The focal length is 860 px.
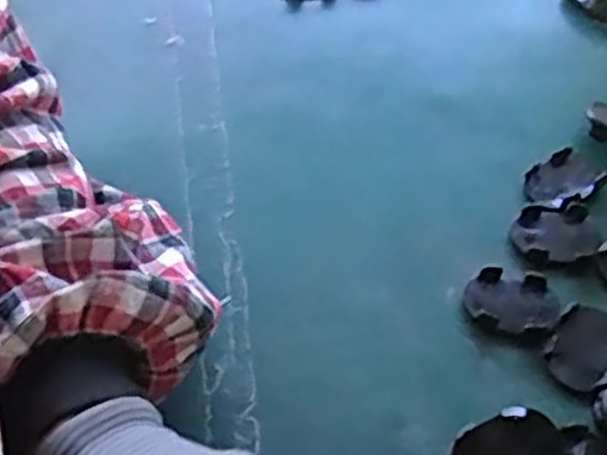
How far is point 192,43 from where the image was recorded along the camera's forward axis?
48.9cm

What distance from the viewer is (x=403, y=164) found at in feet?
1.454

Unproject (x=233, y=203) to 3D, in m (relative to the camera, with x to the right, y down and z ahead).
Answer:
(-0.034, -0.012, 0.417)

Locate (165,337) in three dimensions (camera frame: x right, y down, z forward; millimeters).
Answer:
(-50, 40, 310)

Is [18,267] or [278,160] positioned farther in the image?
[278,160]

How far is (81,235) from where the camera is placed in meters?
0.313

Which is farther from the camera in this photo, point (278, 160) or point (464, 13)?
point (464, 13)

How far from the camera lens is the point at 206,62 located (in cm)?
48.4

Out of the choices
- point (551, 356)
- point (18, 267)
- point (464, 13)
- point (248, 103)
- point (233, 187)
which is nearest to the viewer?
point (18, 267)

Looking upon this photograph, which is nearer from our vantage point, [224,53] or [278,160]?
[278,160]

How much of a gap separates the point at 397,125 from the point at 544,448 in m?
0.191

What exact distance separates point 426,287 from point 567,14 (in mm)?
232

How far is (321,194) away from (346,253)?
36 mm

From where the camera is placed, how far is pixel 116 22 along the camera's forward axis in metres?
0.500

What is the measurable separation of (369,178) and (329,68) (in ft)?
0.283

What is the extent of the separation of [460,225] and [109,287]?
0.641 feet

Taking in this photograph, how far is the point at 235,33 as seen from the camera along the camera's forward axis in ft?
1.646

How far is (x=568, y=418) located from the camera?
0.360m

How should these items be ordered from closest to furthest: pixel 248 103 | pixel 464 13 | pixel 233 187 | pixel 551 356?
pixel 551 356, pixel 233 187, pixel 248 103, pixel 464 13

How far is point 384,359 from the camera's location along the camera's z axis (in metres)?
0.377

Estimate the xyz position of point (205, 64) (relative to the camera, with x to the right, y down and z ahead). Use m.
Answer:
(-0.055, -0.091, 0.482)

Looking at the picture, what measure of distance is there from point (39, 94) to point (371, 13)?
0.767 ft

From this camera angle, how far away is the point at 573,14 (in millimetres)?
530
